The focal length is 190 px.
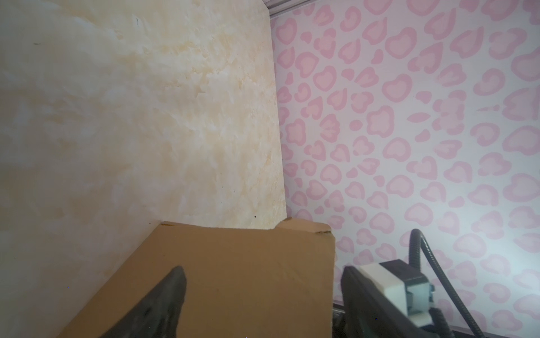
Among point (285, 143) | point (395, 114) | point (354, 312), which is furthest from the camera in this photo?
point (285, 143)

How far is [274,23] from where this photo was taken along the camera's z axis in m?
0.636

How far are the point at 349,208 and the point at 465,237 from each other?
12.49 inches

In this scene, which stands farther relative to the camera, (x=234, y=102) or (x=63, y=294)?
(x=234, y=102)

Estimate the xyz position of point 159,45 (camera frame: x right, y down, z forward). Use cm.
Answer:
(-12.9, -14.5, 23.6)

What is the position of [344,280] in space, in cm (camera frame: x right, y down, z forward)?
(4.0, 5.0, 9.1)

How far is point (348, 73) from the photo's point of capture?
589mm

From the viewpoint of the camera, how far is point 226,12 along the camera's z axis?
37.3cm

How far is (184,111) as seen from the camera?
0.884 ft

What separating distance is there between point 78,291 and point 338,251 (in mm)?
743

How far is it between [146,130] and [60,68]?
0.080m

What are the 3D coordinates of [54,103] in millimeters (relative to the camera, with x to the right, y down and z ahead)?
(-165, -49, 149)

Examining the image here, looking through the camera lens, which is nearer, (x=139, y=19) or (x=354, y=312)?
(x=354, y=312)

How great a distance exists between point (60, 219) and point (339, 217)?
28.04 inches

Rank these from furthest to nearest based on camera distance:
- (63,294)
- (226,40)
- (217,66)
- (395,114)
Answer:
1. (395,114)
2. (226,40)
3. (217,66)
4. (63,294)

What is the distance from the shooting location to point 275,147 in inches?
23.79

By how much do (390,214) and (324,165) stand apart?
0.258 metres

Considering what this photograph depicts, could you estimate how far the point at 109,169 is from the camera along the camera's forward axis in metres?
0.183

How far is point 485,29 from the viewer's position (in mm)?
458

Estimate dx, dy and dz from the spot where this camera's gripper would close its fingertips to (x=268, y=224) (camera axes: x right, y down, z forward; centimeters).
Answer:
(1.6, 9.6, 44.0)

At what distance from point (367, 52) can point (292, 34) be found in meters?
0.241

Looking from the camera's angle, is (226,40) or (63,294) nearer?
(63,294)

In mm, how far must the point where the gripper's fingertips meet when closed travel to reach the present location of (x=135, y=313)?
52

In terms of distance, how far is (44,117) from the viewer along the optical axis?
0.473ft

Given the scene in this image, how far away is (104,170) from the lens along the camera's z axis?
7.06 inches

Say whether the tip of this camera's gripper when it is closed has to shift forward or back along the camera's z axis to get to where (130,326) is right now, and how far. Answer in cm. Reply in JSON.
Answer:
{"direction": "back", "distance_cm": 3.4}

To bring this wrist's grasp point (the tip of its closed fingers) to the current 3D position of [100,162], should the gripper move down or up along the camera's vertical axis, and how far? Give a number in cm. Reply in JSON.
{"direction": "up", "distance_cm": 5.6}
